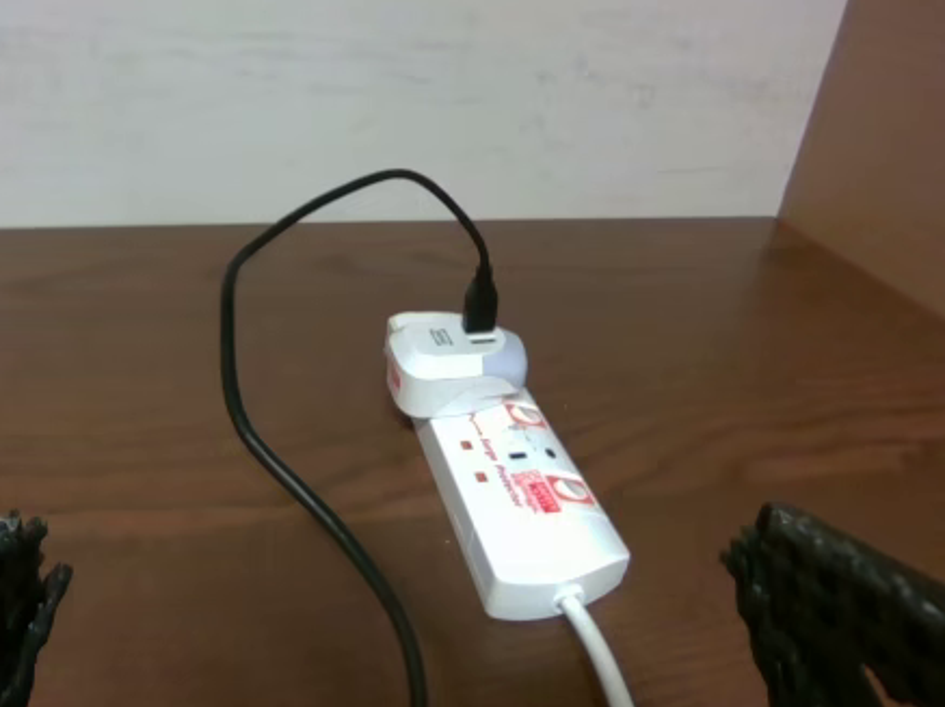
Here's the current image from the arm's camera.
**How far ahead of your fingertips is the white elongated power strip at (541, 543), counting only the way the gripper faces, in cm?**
That'd be 15.2 cm.

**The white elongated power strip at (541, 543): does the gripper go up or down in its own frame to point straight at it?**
You'd move down.

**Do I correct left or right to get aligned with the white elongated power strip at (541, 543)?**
Going by the photo, right.

